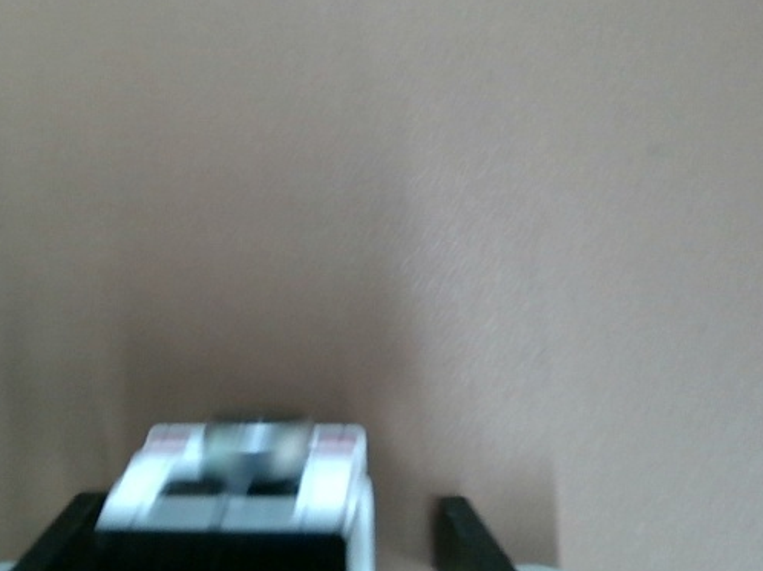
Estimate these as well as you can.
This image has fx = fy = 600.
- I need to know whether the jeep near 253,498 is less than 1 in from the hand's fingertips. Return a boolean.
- false
